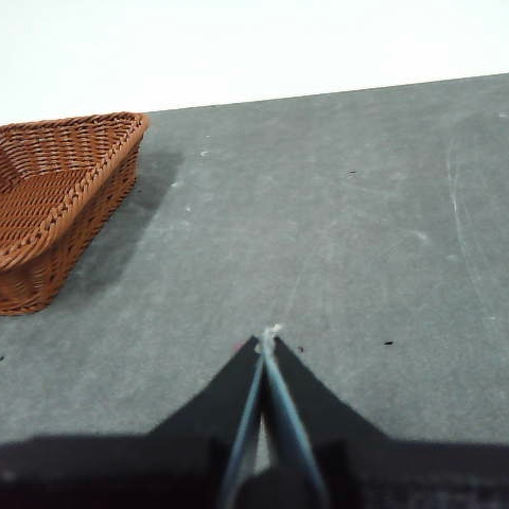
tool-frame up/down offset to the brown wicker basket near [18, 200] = Down 5 cm
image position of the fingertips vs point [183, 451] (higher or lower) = Higher
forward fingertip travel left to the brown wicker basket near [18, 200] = 36 cm
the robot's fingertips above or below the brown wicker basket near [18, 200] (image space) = Below
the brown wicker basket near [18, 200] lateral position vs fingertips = Left 25 cm
